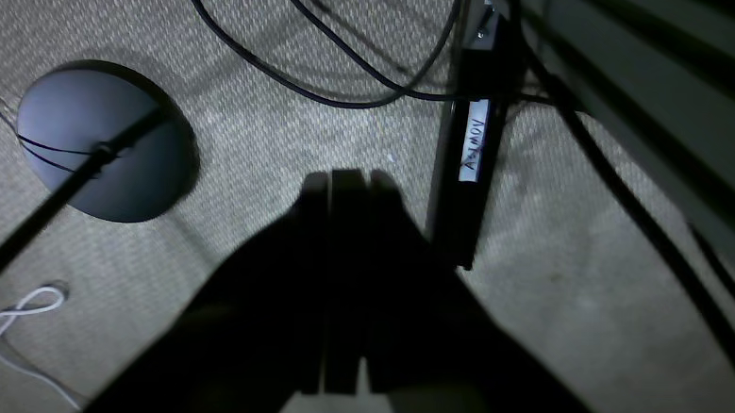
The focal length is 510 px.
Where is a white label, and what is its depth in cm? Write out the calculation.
Position in the image: (473, 164)
Edges: (467, 182), (480, 100)
Size in pixels = √((480 − 467)² + (182 − 100)²) = 83 px
Real size ≈ 11.3 cm
Distance from the camera = focal length × real size ÷ size in pixels = 510 × 11.3 ÷ 83 = 69.4 cm
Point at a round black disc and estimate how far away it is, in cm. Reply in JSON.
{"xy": [108, 140], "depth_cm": 72.4}
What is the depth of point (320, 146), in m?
0.715
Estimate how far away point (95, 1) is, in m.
0.632
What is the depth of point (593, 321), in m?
0.849
